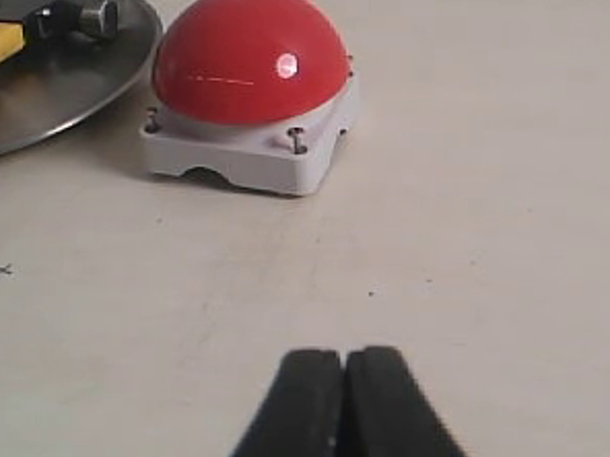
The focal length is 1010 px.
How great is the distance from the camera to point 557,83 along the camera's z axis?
500mm

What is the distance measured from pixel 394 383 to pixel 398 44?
1.509ft

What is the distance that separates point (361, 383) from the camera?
0.107 metres

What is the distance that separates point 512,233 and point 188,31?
0.545 ft

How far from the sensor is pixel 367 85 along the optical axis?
51.8cm

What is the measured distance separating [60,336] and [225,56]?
134mm

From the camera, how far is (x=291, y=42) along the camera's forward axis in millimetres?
437

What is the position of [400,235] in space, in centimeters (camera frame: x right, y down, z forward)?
(3.9, 0.3, 41.8)

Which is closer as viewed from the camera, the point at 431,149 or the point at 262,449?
the point at 262,449

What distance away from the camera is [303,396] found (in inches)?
4.09

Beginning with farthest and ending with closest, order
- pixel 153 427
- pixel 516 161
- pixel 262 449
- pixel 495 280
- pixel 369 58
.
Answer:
pixel 369 58
pixel 516 161
pixel 495 280
pixel 153 427
pixel 262 449

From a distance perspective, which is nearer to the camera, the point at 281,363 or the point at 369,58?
the point at 281,363

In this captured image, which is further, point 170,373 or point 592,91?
point 592,91

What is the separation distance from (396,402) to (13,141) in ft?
1.383

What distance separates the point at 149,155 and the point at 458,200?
0.140 metres

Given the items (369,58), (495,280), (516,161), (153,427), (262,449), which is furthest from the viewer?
(369,58)

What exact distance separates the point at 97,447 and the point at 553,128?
25.1 centimetres

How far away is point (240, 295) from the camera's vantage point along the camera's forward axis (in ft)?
1.309

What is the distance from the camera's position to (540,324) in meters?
0.370

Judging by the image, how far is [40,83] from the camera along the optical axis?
1.815ft

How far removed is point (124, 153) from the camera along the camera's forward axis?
1.608 feet

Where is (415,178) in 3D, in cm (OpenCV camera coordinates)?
(4.9, -2.2, 44.8)

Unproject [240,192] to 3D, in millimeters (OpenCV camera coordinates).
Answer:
(-29, -16, 454)
